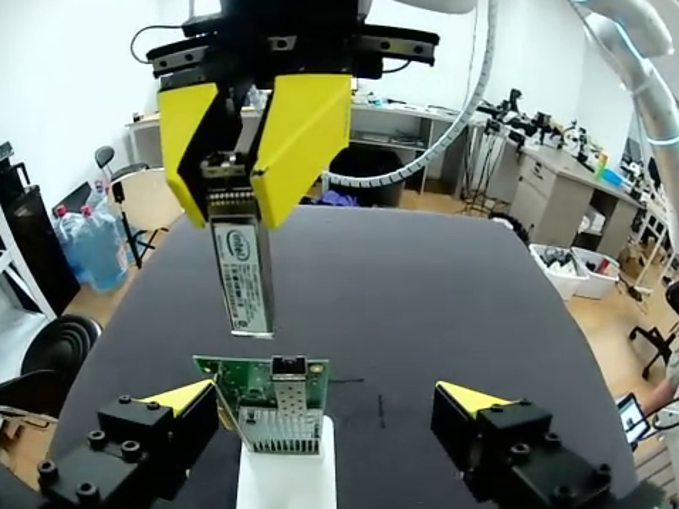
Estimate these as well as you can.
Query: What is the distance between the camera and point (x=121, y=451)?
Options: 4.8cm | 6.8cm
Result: 4.8cm
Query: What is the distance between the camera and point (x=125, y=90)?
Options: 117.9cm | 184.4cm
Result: 184.4cm
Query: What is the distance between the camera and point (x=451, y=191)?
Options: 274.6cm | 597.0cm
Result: 274.6cm
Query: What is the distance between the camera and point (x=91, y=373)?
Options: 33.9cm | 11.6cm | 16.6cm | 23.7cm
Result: 23.7cm
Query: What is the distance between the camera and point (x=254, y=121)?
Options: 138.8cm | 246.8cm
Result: 246.8cm
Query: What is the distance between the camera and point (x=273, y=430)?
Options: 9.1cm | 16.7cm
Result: 16.7cm
